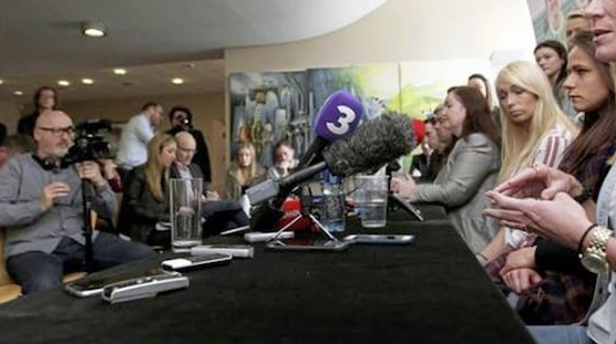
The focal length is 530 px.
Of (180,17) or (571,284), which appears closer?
(571,284)

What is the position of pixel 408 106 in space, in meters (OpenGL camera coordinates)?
(0.98, 0.64, -5.14)

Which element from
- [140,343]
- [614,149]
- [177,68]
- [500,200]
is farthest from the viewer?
[177,68]

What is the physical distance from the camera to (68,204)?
2607 millimetres

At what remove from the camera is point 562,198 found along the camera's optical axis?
83 centimetres

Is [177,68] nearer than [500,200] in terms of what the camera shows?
No

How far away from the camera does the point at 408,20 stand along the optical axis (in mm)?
5222

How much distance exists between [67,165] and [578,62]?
7.70 ft

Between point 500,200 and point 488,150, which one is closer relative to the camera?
point 500,200

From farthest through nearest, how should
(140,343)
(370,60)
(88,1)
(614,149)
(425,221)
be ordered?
1. (370,60)
2. (88,1)
3. (425,221)
4. (614,149)
5. (140,343)

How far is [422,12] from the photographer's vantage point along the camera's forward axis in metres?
5.18

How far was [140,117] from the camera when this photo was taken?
5291 millimetres

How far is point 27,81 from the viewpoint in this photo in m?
9.10

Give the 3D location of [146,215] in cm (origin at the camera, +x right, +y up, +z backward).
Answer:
(-103, -28, -349)

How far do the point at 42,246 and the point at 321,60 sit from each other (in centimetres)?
363

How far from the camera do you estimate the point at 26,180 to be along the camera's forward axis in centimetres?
252

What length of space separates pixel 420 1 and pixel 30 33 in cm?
371

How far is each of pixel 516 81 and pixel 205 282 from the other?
4.58ft

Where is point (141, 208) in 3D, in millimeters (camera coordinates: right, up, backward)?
(-1073, -235, -3515)

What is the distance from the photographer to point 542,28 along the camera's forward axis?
11.3 ft

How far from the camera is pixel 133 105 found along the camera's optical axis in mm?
11374

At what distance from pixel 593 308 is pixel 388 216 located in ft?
2.18

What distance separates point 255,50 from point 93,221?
330 cm
